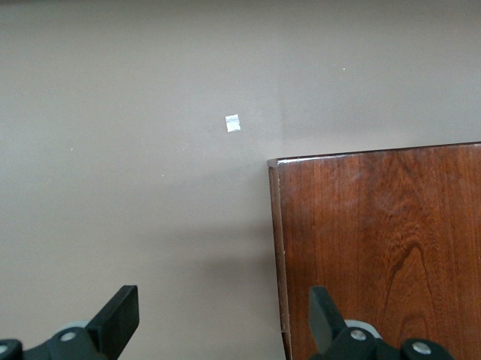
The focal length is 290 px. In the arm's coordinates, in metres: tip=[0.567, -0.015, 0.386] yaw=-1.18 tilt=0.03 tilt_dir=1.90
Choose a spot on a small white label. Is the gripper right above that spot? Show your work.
Small white label: pixel (233, 121)
Spot straight below the gripper: (244, 198)
Error right in the image ~ -0.019 m
Error up in the image ~ 0.145 m
Image right, in the arm's axes = (cos(yaw), sin(yaw)) = (cos(-1.18), sin(-1.18)) = (0.381, -0.925)
Image up, in the arm's axes = (-sin(yaw), cos(yaw)) = (0.925, 0.381)
Move = error right * image right + error up * image up = -0.019 * (0.381, -0.925) + 0.145 * (0.925, 0.381) = (0.127, 0.073) m
New position = tip + move = (0.567, -0.015) + (0.127, 0.073) = (0.694, 0.058) m
Distance to move = sqrt(0.127**2 + 0.073**2) = 0.146 m
Lined up (within 0.02 m)? 0.146 >= 0.02, so no
